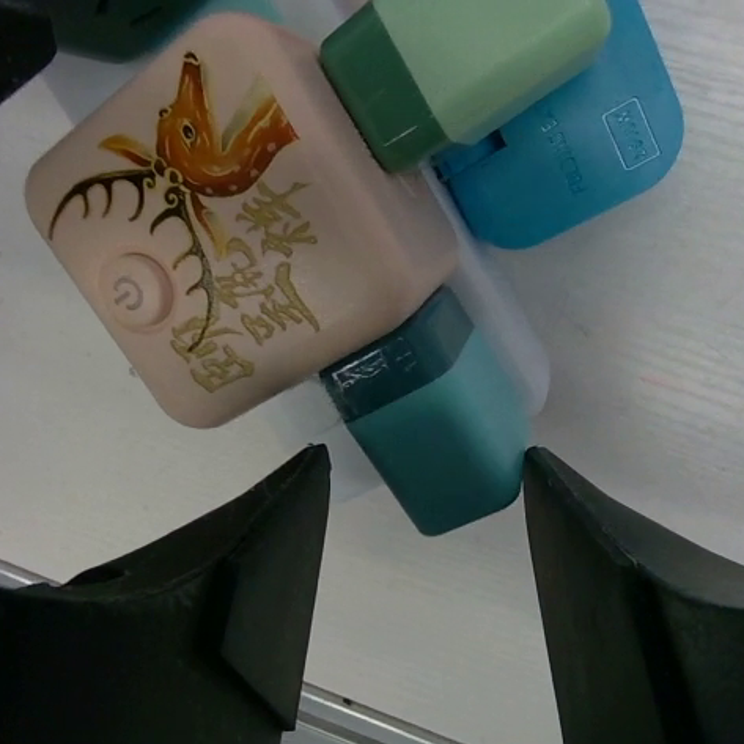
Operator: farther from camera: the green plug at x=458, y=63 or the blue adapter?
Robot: blue adapter
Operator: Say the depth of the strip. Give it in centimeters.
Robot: 16.2
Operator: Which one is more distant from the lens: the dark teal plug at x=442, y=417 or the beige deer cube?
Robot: dark teal plug
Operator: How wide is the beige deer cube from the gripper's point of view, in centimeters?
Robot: 5.7
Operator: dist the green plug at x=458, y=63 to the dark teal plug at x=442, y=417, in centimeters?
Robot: 6.3
